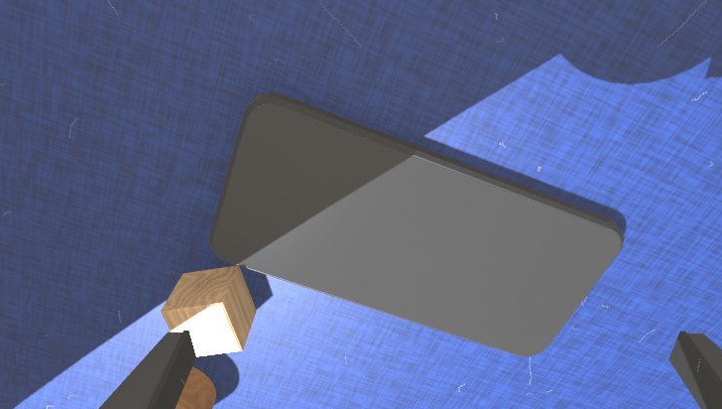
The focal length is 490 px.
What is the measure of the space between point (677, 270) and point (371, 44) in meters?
0.15

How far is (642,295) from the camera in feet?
0.67

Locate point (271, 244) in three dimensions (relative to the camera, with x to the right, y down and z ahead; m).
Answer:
(-0.035, 0.015, 0.189)

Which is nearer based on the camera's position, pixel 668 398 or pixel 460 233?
pixel 460 233

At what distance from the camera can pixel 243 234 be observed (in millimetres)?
188

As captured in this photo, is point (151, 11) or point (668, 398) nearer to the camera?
point (151, 11)

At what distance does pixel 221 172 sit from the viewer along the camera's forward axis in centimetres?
18.5

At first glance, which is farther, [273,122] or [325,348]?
[325,348]

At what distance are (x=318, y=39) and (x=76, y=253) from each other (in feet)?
0.45

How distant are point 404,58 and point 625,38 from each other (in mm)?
72

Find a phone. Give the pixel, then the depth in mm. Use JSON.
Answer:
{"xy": [405, 228], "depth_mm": 184}

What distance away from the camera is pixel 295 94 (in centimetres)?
16.9

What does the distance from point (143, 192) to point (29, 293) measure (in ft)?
0.26

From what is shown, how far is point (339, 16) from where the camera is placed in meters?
0.16

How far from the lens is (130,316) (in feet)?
0.72

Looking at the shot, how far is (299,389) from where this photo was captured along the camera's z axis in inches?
9.42

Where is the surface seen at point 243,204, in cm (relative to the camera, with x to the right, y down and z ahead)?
(-4.4, 0.0, 18.1)

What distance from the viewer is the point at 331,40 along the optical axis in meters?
0.16

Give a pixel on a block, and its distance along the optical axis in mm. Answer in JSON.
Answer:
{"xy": [211, 310], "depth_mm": 185}
